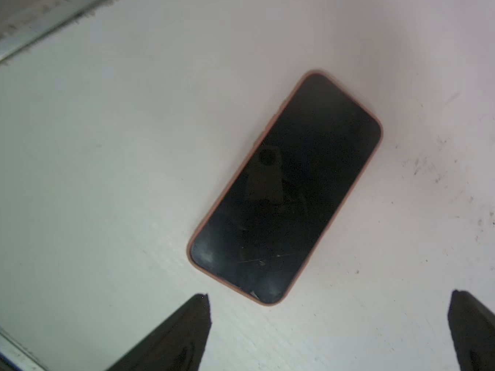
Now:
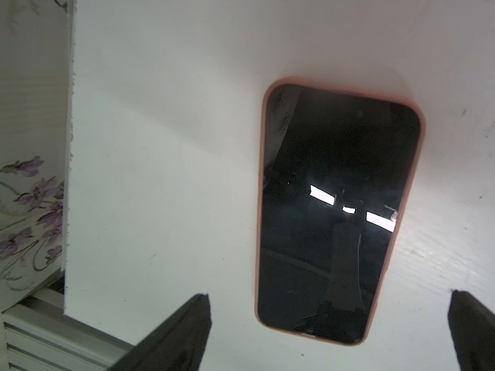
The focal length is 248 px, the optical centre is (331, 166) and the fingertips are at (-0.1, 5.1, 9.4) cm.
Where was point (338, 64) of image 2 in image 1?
[352, 83]
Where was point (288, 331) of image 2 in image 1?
[211, 278]
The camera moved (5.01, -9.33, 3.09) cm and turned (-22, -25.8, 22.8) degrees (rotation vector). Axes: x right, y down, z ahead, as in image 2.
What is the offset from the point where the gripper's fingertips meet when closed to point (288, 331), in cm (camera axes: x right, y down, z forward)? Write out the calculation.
Match in image 1: (211, 278)
Lens distortion: small
Without the rotation = (211, 278) rotated by (22, 25.8, -22.8) degrees = (361, 184)
Disparity in y = 184 - 331 = -147 px
Pixels from centre = 184 - 166 = 18 px
Depth = (focal length · move down - pixels from centre · move ahead) / disparity = (248 · (-9.33) - 18 · 3.09) / (-147) = (-2313.84 - 55.62) / (-147) = -2369.46 / (-147) = 16.1 cm
Right of the camera ≈ -2.8 cm
Down from the camera ≈ 10.1 cm
From the fingertips = (right, down, depth) - fingertips = (-2.8, 10.1, 16.1) - (-0.1, 5.1, 9.4) = (-2.7, 5.0, 6.7) cm
Between the fingers? no
